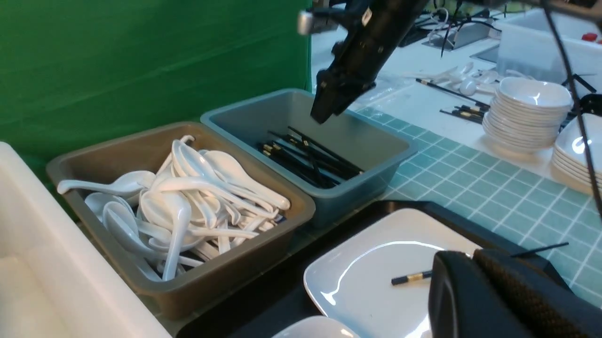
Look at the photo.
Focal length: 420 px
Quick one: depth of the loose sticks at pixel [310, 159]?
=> Approximately 0.754 metres.
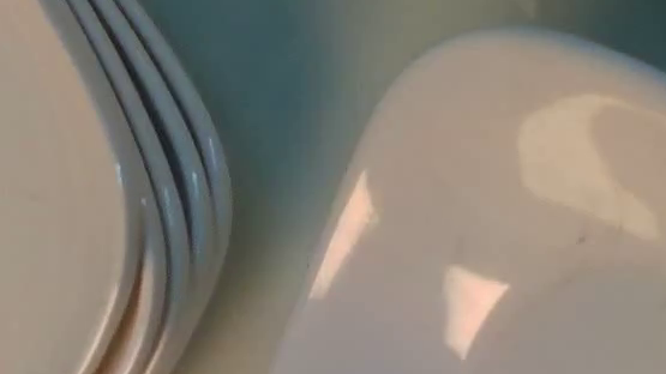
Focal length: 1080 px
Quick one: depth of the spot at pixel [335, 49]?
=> Approximately 0.264 metres.
